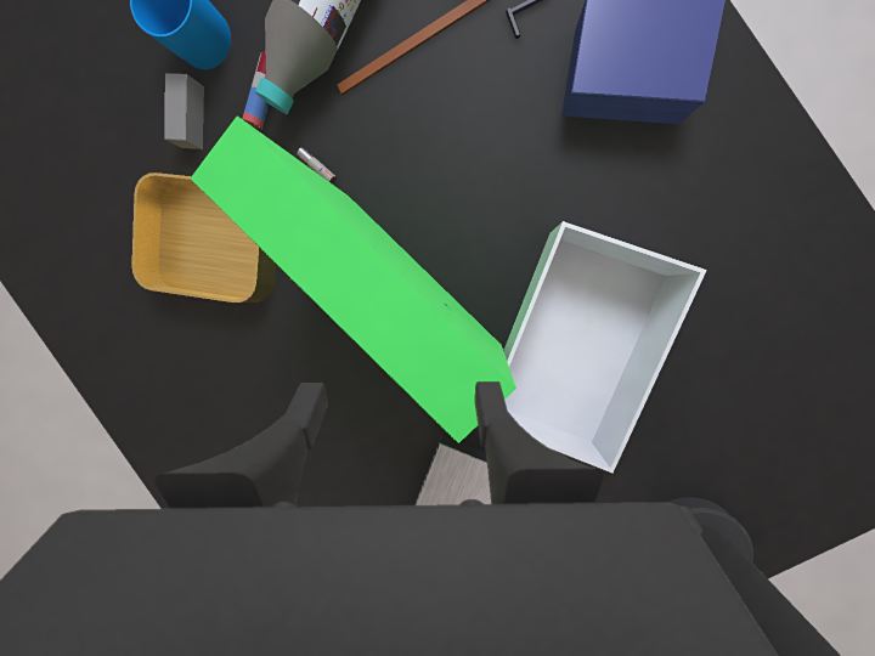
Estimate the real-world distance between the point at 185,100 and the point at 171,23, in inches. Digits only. 3.2
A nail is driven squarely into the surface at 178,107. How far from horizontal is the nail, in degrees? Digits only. 90
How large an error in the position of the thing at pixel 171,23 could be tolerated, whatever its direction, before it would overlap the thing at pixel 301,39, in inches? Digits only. 2.4
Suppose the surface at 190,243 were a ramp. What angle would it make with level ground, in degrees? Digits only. 0
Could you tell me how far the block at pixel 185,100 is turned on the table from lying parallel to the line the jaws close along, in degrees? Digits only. 84
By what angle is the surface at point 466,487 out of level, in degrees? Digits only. 0
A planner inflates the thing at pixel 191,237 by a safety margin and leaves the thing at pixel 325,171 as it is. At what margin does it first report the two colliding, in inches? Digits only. 1.9
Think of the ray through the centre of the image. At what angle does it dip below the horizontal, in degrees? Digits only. 81
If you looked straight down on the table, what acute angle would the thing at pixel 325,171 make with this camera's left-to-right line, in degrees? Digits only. 41
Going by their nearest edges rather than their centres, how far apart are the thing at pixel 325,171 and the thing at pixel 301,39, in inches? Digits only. 1.2
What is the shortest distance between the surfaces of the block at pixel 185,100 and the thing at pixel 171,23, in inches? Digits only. 0.6
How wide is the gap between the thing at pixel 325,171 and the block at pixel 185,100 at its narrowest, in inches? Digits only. 4.3
